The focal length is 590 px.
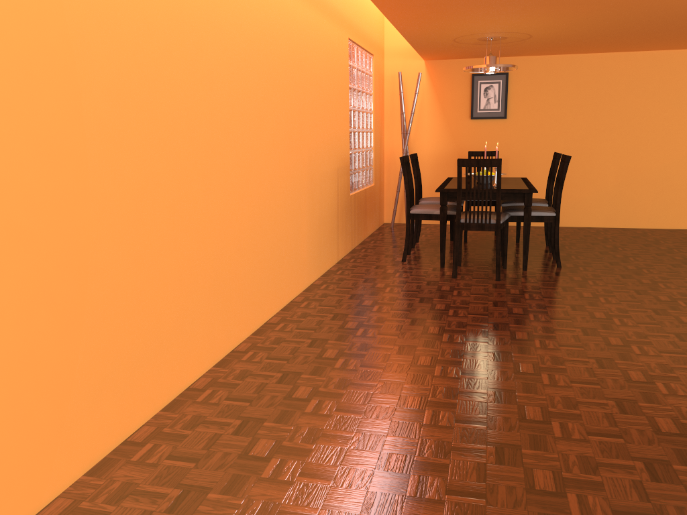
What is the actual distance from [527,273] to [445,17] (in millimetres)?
1817

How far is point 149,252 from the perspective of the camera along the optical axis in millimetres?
2022

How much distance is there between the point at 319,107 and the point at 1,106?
8.93 feet

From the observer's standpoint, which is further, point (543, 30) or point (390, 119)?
point (390, 119)

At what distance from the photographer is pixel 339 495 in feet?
5.28

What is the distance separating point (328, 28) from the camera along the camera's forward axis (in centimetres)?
411

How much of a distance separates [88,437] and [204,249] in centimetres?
89

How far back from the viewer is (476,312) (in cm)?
325

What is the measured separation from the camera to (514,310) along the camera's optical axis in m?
3.28

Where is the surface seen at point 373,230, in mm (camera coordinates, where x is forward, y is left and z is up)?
(6002, -301, 274)

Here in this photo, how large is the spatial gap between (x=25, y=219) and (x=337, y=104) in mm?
3228

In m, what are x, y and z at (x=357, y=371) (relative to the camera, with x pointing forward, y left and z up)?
(2.46, -0.06, -0.47)

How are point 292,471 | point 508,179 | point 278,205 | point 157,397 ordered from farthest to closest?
point 508,179 → point 278,205 → point 157,397 → point 292,471

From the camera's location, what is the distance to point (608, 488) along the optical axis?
162 centimetres

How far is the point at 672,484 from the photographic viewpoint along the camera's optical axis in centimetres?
164

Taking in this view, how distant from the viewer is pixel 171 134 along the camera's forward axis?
2.14m

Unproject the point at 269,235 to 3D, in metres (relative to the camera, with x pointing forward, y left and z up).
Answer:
(3.13, 0.39, 0.11)

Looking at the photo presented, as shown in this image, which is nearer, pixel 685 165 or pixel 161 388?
pixel 161 388

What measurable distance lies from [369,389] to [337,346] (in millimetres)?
501

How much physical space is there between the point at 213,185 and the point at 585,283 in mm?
2540

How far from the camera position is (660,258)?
4.57 metres

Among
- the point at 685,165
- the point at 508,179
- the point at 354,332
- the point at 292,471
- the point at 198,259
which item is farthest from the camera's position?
the point at 685,165

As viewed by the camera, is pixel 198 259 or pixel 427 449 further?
pixel 198 259
